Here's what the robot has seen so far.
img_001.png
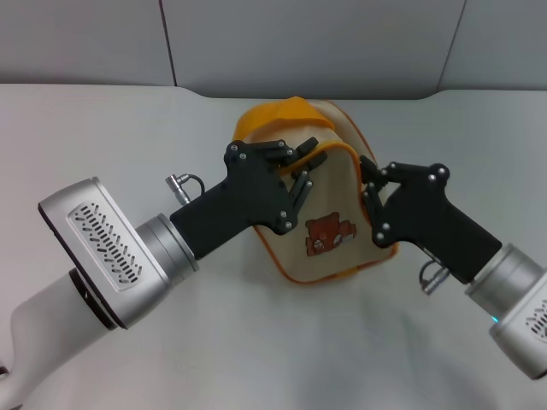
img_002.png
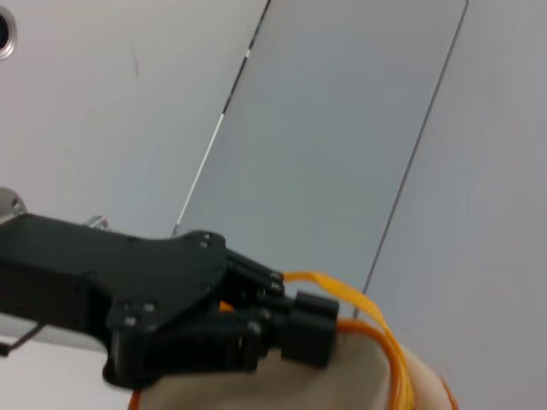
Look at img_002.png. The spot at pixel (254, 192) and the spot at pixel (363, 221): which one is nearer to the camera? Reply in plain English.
In the comparison between the spot at pixel (254, 192) and the spot at pixel (363, 221), the closer to the camera is the spot at pixel (363, 221).
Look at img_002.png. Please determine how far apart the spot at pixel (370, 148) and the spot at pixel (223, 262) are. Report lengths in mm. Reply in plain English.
The segment joining the spot at pixel (370, 148) and the spot at pixel (223, 262) has a length of 438 mm.
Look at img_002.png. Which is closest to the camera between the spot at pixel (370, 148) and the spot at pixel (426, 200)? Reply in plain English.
Of the spot at pixel (370, 148) and the spot at pixel (426, 200), the camera is closer to the spot at pixel (426, 200).
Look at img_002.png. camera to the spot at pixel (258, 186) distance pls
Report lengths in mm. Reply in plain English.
The spot at pixel (258, 186) sits 755 mm from the camera.
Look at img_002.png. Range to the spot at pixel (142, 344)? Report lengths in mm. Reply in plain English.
The spot at pixel (142, 344) is at a depth of 182 mm.
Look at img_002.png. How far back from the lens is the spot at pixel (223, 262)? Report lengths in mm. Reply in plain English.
The spot at pixel (223, 262) appears at a camera distance of 227 mm.
